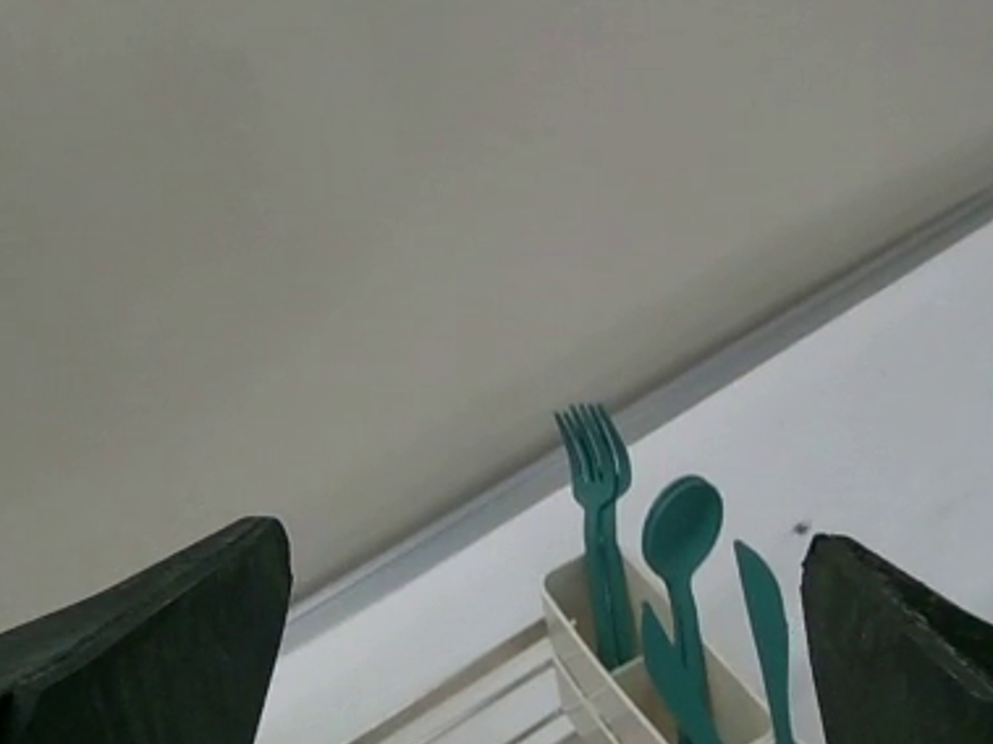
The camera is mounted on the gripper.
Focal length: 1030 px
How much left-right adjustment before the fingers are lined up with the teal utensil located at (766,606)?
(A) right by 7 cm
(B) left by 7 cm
A
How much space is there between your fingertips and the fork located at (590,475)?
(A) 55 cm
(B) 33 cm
B
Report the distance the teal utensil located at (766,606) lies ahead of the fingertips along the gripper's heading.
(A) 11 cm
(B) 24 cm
A
